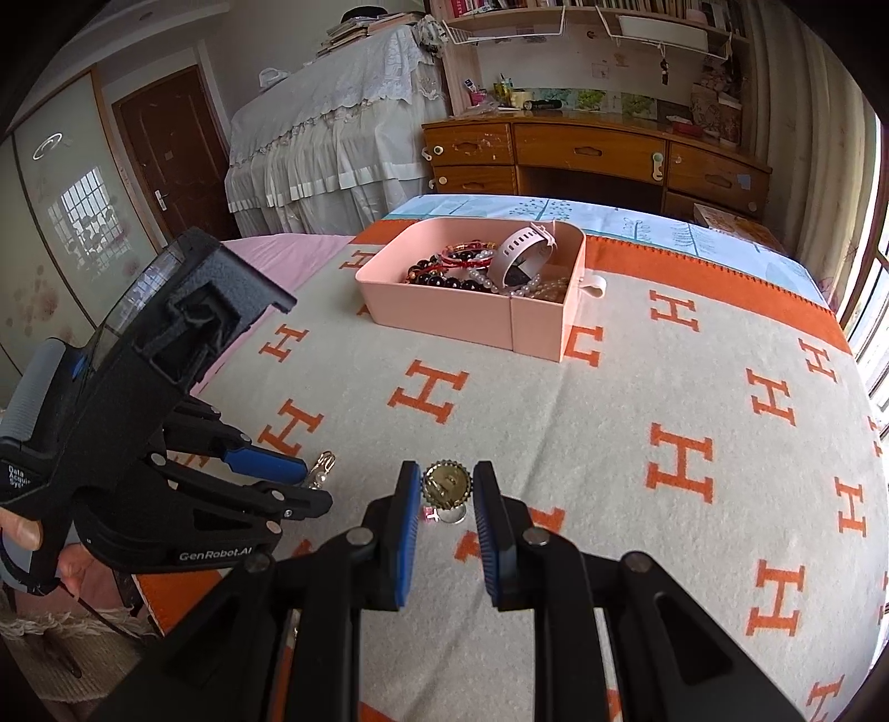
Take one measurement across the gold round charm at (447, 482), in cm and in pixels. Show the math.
Physical span ≈ 1.9 cm
Edges: (447, 460), (447, 509)
Span in the image = 509 − 460 = 49 px
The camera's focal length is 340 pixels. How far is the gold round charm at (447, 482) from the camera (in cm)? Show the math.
Depth = focal length × physical span / span in the image = 340 × 1.9 / 49 = 13.2 cm
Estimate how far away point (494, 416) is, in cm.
20.8
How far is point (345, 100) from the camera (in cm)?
99.2
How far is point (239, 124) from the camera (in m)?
1.40
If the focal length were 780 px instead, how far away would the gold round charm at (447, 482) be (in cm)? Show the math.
Depth = focal length × physical span / span in the image = 780 × 1.9 / 49 = 30.2 cm
